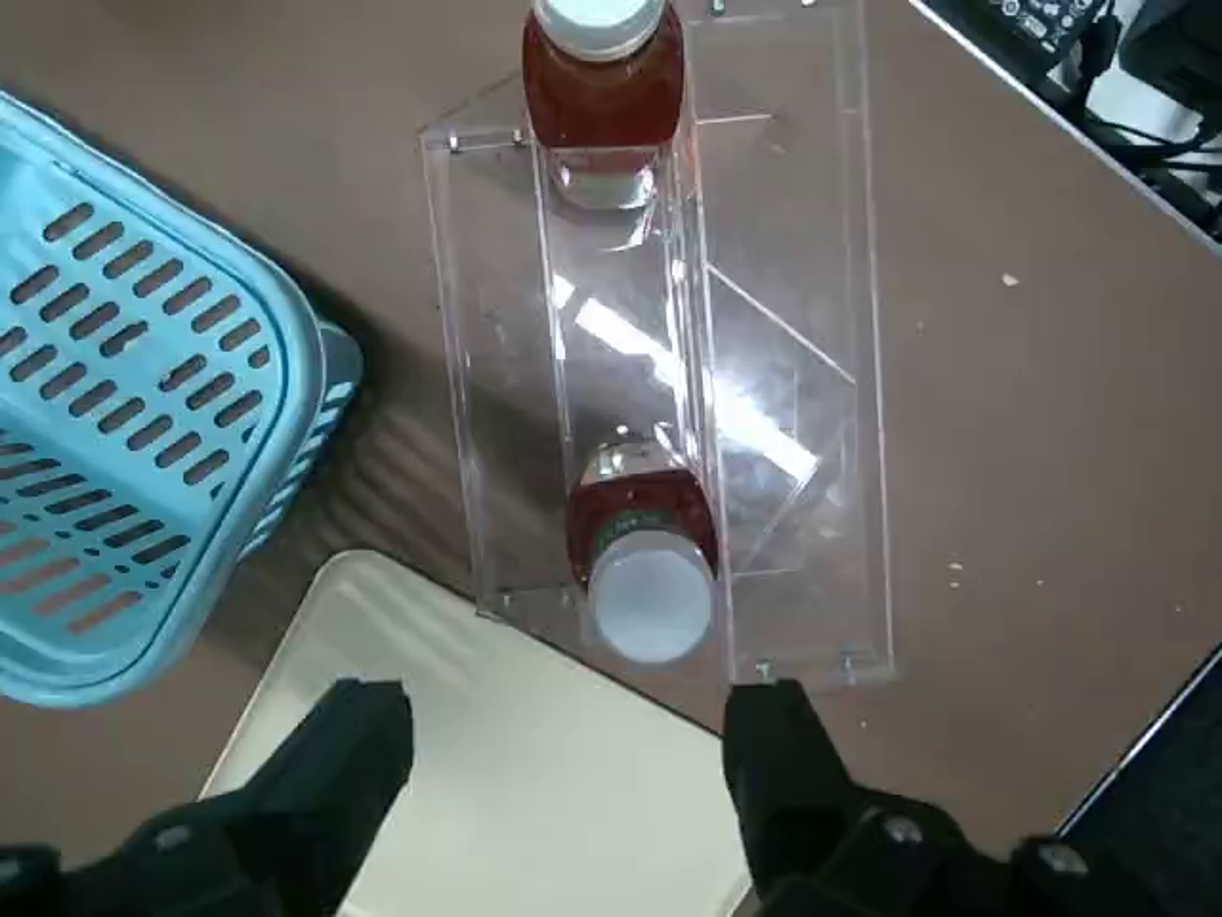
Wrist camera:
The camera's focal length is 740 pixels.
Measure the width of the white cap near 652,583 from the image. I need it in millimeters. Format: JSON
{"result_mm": 37}
